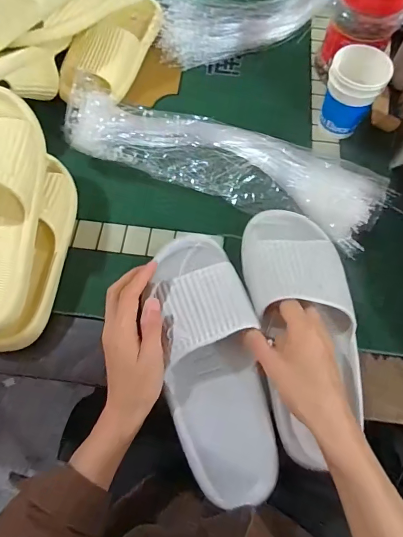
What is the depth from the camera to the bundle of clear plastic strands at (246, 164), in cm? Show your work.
Opposite edges: (68, 100), (376, 220)
True size across the view ≈ 41.0 cm
Size in pixels = √((376 − 68)² + (220 − 100)²) = 331 px
Focal length ≈ 390 px
Distance = focal length × true size / size in pixels = 390 × 41.0 / 331 = 48.3 cm
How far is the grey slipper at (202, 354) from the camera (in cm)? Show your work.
Opposite edges: (182, 236), (245, 505)
True size across the view ≈ 28.1 cm
Size in pixels = √((245 − 182)² + (505 − 236)²) = 276 px
Distance = focal length × true size / size in pixels = 390 × 28.1 / 276 = 39.7 cm
